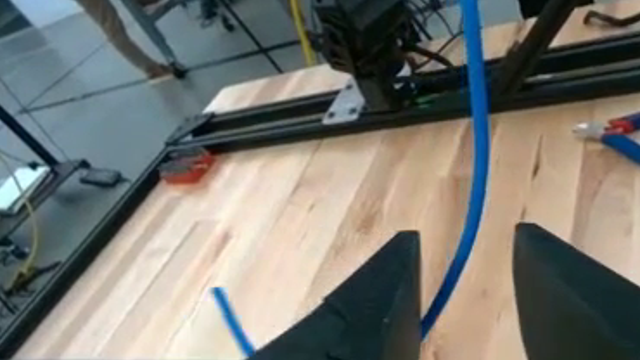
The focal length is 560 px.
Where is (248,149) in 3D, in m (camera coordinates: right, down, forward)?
(-0.089, -0.040, 0.746)

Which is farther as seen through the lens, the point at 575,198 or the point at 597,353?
the point at 575,198

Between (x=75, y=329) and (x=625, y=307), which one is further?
(x=75, y=329)

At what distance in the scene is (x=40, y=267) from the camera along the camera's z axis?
2544 millimetres

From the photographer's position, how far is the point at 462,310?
0.395m

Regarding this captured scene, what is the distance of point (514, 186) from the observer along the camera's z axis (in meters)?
0.456

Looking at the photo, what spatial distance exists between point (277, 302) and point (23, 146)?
317.7 centimetres

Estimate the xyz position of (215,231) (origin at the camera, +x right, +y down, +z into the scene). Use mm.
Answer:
(-111, 55, 641)

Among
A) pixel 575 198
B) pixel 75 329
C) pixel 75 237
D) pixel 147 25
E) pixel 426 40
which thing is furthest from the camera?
pixel 147 25

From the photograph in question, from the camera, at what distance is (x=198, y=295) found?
1.875 ft

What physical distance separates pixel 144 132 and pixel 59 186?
18.22 inches

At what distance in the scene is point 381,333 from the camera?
0.215 feet

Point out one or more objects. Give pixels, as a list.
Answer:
- wire (230,315)

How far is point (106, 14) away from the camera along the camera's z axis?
3.247 metres

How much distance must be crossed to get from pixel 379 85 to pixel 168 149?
0.361m

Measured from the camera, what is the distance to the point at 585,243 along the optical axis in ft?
1.239

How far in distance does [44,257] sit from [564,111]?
2.553 metres

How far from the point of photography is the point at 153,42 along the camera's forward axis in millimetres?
3388
